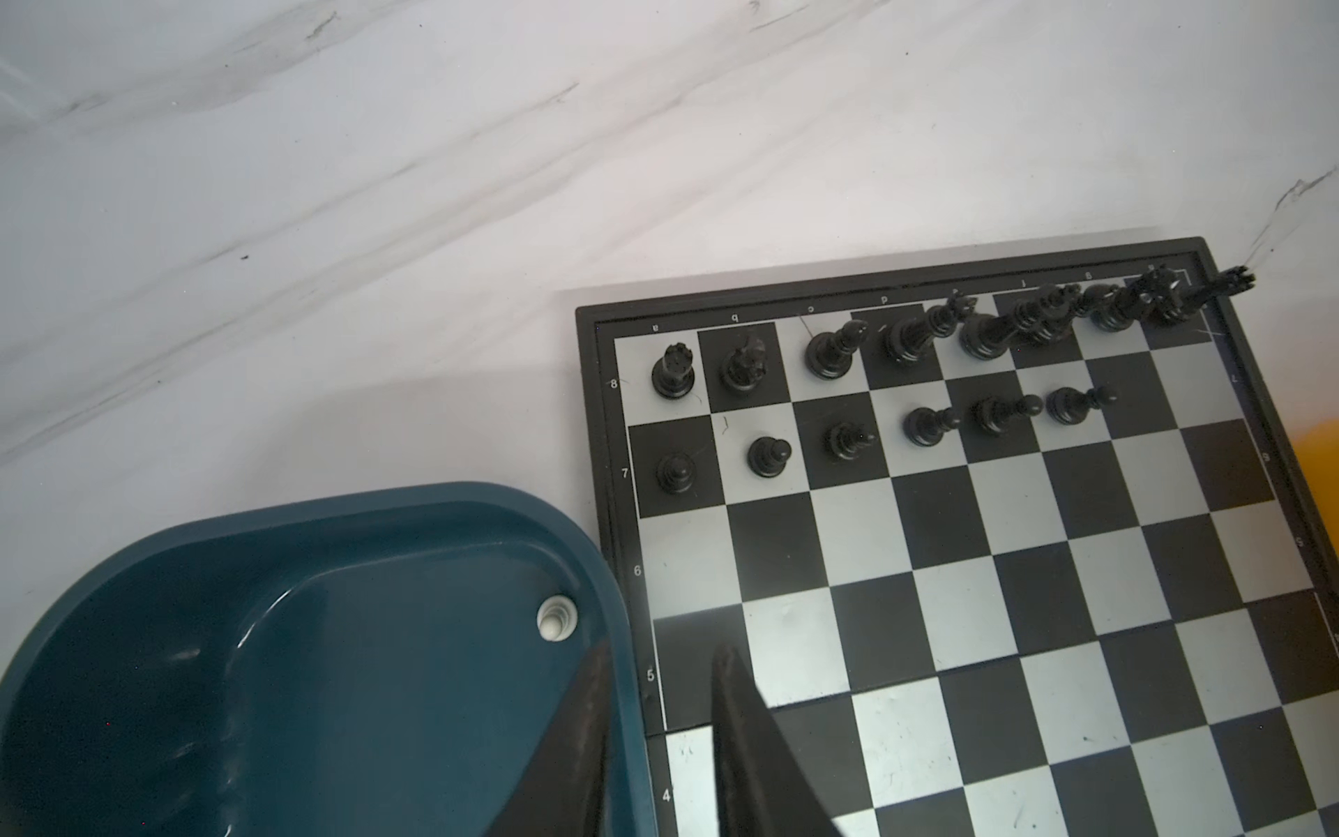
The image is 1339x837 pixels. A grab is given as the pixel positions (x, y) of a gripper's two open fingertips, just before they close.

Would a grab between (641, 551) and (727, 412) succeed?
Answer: No

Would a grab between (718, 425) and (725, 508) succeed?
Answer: No

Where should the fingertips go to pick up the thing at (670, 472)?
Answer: [[676, 528], [678, 419]]

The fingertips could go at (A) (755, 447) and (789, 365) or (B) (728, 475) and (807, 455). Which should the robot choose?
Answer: B

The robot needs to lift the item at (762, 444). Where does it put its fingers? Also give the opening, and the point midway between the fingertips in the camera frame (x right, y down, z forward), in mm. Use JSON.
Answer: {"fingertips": [[729, 472], [800, 444]], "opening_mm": 32, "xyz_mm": [41, 19, 190]}

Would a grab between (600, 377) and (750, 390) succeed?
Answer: No

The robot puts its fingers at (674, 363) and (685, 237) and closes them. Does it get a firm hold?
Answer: No

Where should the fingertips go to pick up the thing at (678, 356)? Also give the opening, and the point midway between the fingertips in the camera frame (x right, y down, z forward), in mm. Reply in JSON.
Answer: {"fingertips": [[670, 416], [679, 336]], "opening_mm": 32, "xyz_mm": [5, -12, 194]}

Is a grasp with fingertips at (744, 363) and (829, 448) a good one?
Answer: No

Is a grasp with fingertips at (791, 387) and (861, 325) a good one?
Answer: Yes

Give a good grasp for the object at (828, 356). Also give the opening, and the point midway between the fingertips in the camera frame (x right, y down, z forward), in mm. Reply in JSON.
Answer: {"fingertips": [[786, 316], [870, 397]], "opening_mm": 47, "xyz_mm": [70, -20, 199]}

